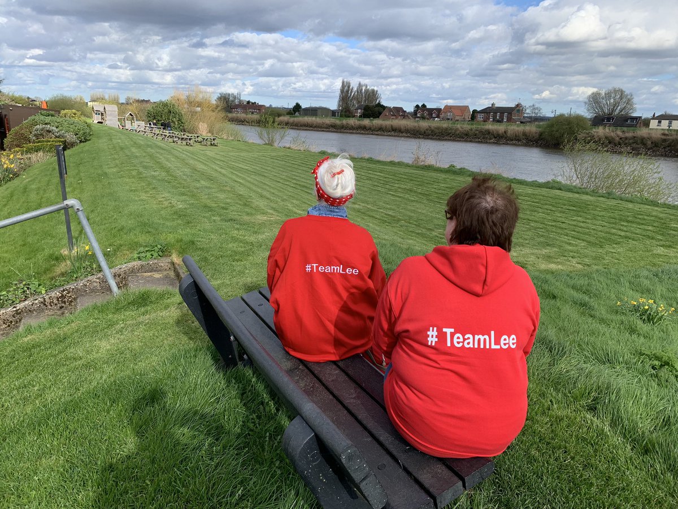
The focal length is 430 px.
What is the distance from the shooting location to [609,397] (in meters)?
2.44

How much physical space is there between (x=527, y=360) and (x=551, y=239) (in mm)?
6521

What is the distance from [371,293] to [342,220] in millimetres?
435

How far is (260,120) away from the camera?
35.1 meters

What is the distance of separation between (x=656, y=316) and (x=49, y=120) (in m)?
24.3

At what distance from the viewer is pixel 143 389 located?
97.7 inches

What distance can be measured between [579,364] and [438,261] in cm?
186

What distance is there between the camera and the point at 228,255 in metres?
5.62

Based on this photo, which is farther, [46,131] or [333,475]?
[46,131]

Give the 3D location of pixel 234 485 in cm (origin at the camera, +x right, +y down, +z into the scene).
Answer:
(-46, 101, 186)

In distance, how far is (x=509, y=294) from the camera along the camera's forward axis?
160 centimetres

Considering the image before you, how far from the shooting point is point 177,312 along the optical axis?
13.0 ft

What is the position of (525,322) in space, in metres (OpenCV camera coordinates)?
(0.71, 0.26, 1.63)

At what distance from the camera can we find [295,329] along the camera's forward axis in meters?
2.33

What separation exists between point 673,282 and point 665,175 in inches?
868

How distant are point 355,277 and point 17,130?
78.7ft

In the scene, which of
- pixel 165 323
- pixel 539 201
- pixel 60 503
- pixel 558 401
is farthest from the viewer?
pixel 539 201

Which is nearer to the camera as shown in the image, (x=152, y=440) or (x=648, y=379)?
(x=152, y=440)

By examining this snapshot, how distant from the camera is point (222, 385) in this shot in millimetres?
2494

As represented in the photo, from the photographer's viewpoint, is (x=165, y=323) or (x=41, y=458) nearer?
(x=41, y=458)

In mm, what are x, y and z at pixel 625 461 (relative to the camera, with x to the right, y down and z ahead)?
(1373, 994, 2041)

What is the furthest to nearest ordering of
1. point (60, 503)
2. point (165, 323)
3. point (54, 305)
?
point (54, 305), point (165, 323), point (60, 503)

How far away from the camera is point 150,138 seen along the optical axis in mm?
24875
